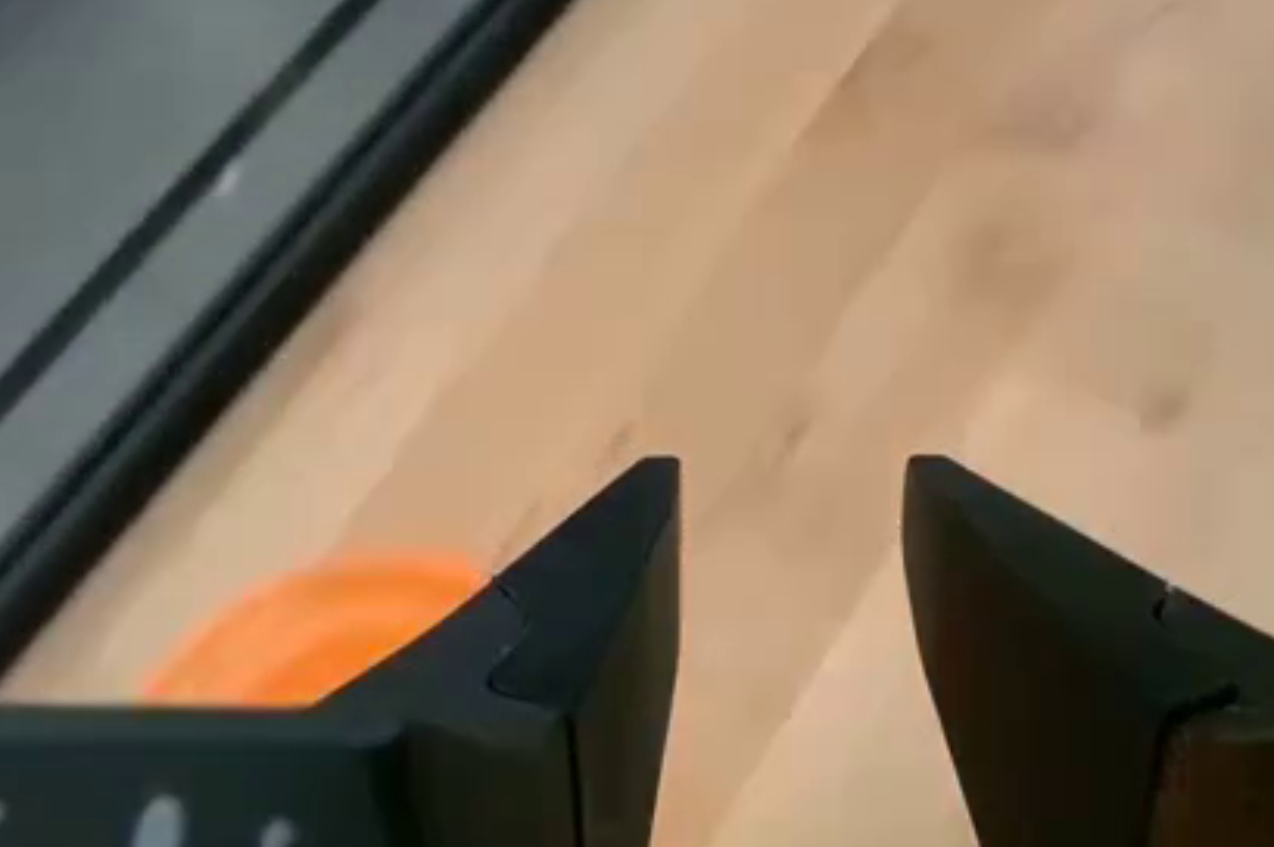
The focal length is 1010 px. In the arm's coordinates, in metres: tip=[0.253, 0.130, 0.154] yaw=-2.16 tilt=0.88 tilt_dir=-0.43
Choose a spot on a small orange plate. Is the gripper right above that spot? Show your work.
Small orange plate: pixel (334, 615)
Where the gripper would land: (867, 734)
Gap right in the picture ≈ -0.140 m
Gap up in the picture ≈ 0.034 m
Picture right, in the arm's axes = (cos(yaw), sin(yaw)) = (cos(-2.16), sin(-2.16)) = (-0.556, -0.831)
Picture up, in the arm's axes = (-sin(yaw), cos(yaw)) = (0.831, -0.556)
Move = gap right × picture right + gap up × picture up = -0.140 × (-0.556, -0.831) + 0.034 × (0.831, -0.556) = (0.106, 0.097) m
Goal = tip + move = (0.253, 0.130) + (0.106, 0.097) = (0.359, 0.227) m
Distance to move = √(0.106² + 0.097²) = 0.144 m
Lined up (within 0.02 m)? 0.144 ≥ 0.02, so no
